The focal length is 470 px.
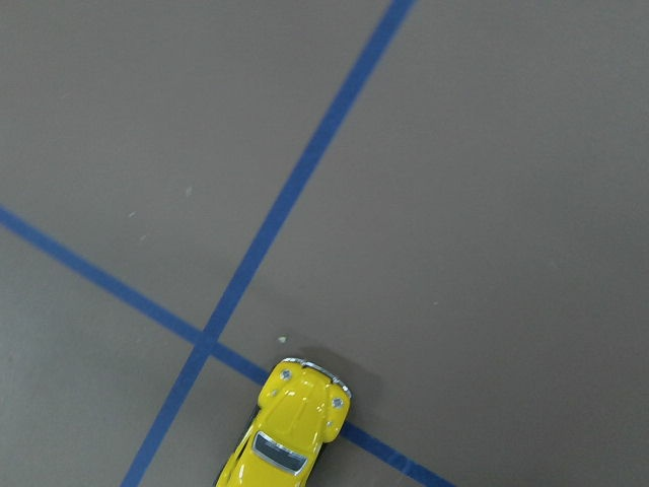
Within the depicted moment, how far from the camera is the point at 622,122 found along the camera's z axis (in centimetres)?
22.9

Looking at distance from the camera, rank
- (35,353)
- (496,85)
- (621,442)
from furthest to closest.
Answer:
(35,353) → (621,442) → (496,85)

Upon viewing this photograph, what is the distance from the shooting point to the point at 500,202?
0.797ft

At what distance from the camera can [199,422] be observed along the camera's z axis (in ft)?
0.939

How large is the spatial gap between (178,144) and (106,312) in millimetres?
110

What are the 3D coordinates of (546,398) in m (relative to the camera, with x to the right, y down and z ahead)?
(0.121, 0.084, 0.257)

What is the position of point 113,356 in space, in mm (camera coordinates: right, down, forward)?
(-128, 67, 285)

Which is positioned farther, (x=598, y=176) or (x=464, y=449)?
(x=464, y=449)

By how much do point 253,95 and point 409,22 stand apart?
0.087 metres

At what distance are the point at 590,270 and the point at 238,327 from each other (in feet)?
0.632

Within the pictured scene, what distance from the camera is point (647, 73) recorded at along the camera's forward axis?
0.222 m

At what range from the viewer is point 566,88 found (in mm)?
229

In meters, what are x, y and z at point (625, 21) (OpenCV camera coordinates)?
(0.141, -0.105, 0.220)

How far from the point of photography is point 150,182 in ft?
0.869

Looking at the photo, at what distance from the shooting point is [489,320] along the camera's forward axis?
0.834ft

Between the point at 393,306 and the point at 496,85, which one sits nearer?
the point at 496,85

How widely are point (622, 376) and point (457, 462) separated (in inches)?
3.96

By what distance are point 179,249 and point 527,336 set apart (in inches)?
7.80

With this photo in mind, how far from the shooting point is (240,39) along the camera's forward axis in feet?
0.804

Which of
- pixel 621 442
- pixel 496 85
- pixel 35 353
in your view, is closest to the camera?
pixel 496 85

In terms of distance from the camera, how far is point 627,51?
0.221 metres

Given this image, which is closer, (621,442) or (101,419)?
(621,442)

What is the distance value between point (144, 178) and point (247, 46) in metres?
0.092
